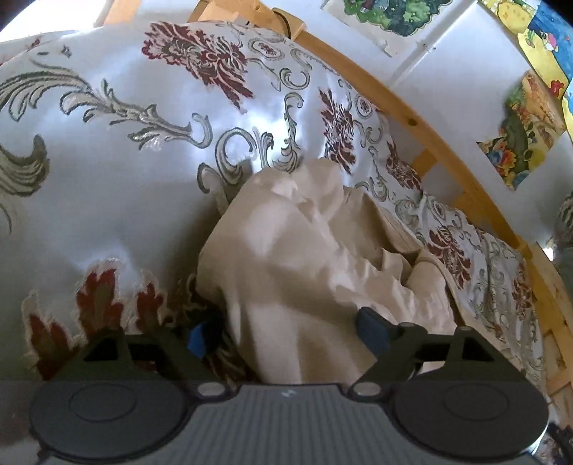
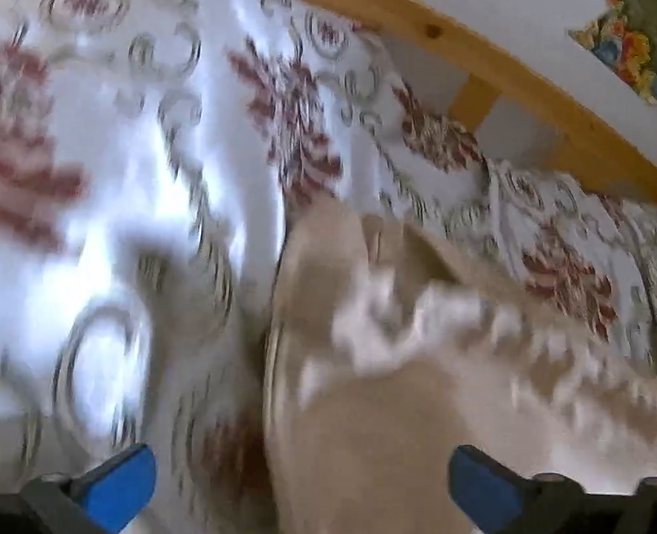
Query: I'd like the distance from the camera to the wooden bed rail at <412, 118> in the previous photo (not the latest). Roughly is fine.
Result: 59 centimeters
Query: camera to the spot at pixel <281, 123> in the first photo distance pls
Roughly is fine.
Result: 31 centimeters
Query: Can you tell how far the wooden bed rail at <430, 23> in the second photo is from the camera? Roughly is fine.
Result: 57 centimeters
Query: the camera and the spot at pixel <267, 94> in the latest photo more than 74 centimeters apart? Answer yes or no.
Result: No
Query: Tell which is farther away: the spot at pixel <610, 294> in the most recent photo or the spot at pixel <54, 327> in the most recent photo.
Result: The spot at pixel <610, 294> in the most recent photo
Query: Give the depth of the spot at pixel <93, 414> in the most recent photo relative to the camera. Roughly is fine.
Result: 15 centimeters
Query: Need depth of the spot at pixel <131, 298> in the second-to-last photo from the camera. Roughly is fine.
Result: 11 centimeters
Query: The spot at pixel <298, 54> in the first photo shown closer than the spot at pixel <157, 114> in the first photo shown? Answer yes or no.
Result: No
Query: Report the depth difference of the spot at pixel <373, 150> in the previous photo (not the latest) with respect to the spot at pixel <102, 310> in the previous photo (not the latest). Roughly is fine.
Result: 46 centimeters
